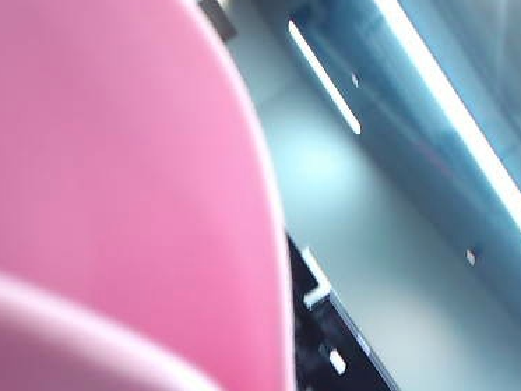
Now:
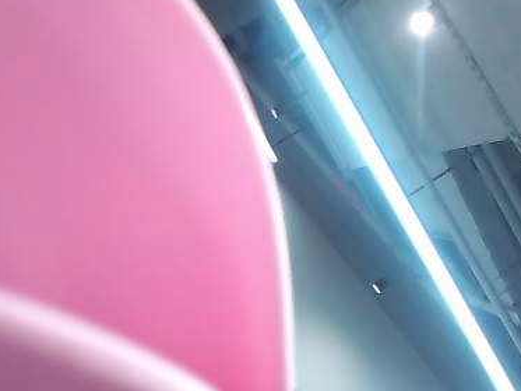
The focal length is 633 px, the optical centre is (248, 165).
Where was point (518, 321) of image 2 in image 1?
out of view
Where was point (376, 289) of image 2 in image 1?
[470, 257]
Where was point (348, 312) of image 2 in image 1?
[440, 280]
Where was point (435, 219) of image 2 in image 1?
out of view
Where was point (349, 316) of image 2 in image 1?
[442, 284]
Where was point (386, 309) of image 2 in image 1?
[480, 277]
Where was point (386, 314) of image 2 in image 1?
[481, 282]
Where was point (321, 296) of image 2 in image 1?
[412, 265]
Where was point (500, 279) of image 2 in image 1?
out of view
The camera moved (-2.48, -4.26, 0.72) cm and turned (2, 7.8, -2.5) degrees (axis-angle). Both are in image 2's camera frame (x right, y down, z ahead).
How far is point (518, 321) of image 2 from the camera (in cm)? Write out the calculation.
Match in image 1: out of view, so can't triangulate
Depth by eye ≈ 408.5 cm
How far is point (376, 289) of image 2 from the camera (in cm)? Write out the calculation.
Match in image 1: (470, 257)
Lens distortion: small
Corrected for the turn = (470, 257) rotated by (-2, -7.8, 2.5) degrees = (374, 283)
Parallax in y = 283 - 289 = -6 px, too small to triangulate
Depth by eye ≈ 494.9 cm
